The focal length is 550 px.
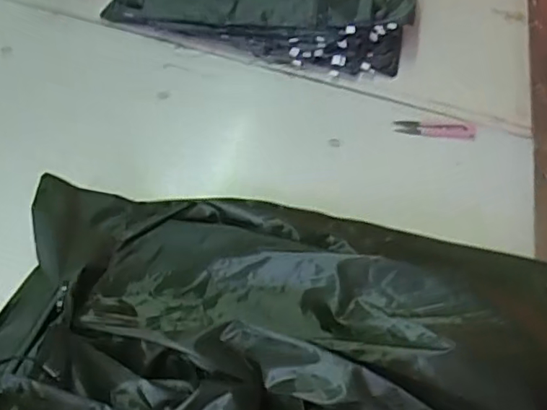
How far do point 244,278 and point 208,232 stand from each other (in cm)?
7.1

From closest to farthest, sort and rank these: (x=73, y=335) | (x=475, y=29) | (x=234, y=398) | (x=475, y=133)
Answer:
(x=234, y=398) < (x=73, y=335) < (x=475, y=133) < (x=475, y=29)

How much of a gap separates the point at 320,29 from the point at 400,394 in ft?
1.66

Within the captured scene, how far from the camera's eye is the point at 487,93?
1017mm

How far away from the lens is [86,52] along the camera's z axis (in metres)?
0.83

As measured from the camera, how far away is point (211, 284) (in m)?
0.51

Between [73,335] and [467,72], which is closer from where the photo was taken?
[73,335]

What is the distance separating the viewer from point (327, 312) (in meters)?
0.47

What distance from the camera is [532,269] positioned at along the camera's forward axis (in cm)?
56.1

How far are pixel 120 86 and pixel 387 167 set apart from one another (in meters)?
0.42

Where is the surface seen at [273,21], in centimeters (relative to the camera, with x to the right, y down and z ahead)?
(0.0, -25.0, 75.4)

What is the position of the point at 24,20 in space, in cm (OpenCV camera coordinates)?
(-37.6, -27.9, 83.8)

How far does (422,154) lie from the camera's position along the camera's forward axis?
68.2 centimetres

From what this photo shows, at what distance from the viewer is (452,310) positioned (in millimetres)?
462

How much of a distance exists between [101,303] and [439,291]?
293 mm

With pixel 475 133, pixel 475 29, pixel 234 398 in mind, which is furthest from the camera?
pixel 475 29

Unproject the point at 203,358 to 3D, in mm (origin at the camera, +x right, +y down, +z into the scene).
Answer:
(-54, 120, 432)

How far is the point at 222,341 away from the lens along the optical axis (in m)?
0.45

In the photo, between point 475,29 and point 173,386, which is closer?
point 173,386

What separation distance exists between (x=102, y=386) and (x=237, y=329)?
11.4cm

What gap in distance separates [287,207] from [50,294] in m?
0.24

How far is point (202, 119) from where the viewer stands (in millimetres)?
794
